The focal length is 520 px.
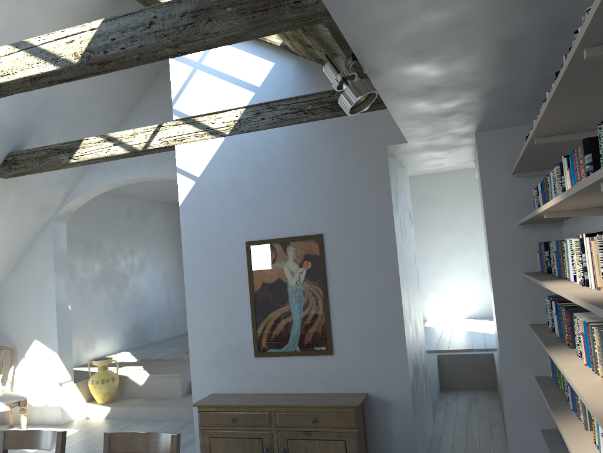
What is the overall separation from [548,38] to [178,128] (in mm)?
3562

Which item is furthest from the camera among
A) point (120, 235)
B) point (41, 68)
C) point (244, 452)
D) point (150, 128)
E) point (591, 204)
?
point (120, 235)

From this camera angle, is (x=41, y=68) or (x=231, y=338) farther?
(x=231, y=338)

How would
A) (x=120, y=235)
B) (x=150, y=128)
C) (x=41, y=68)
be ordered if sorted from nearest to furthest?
(x=41, y=68)
(x=150, y=128)
(x=120, y=235)

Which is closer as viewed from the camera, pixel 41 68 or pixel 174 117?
pixel 41 68

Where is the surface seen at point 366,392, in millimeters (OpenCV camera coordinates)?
(548, 1396, 4396)

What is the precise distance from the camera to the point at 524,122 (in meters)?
4.02

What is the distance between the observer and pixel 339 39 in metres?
3.61

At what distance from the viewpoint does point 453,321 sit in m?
10.0

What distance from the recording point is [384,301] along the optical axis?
4382mm

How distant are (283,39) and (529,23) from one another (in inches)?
98.8

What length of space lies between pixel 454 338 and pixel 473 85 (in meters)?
5.74

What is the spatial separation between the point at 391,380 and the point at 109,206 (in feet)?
23.7

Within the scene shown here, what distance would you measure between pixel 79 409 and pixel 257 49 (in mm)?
5407

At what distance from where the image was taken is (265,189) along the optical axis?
15.6 ft

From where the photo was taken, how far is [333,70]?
2.67m

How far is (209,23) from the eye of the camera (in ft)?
9.12

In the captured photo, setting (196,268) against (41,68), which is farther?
(196,268)

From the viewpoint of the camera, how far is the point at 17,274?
724 cm

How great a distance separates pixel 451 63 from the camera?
2628 mm

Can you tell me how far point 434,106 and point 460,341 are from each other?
17.0ft

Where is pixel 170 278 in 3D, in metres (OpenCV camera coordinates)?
(-2.90, 1.15, 11.55)

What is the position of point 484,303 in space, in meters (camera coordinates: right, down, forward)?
(3.57, 1.50, 10.17)
